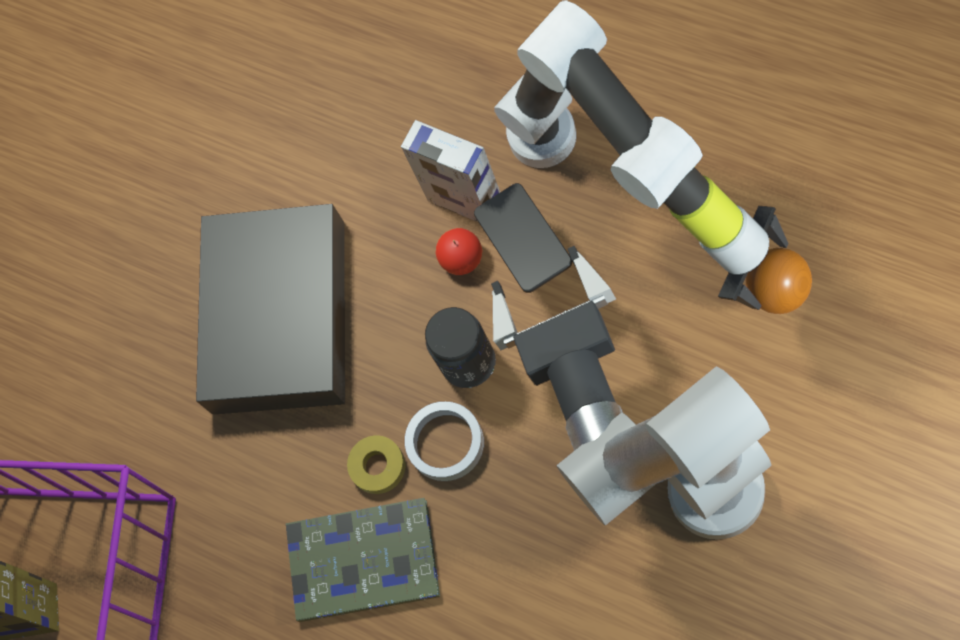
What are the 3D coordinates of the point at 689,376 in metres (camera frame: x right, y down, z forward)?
(0.263, 0.071, 2.017)

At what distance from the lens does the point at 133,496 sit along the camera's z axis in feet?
6.766

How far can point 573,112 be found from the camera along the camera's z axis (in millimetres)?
2161

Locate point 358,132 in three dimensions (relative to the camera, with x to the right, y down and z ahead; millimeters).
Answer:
(-167, -258, 2204)

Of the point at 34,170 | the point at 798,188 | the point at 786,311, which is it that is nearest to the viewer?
the point at 786,311

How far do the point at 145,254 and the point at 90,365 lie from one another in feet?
0.555

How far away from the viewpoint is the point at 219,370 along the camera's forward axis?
205.2 centimetres

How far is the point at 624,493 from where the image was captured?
1787 mm

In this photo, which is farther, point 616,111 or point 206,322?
point 206,322

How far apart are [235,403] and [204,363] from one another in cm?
6.5

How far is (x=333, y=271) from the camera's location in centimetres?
207.6

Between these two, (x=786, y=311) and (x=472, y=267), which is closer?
(x=786, y=311)

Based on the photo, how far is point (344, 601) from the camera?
6.498 ft

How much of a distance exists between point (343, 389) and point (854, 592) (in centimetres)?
68.5

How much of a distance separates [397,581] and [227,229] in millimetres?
517

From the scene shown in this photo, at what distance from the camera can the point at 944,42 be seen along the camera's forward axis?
210.6cm

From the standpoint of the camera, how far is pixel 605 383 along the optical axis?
73.26 inches
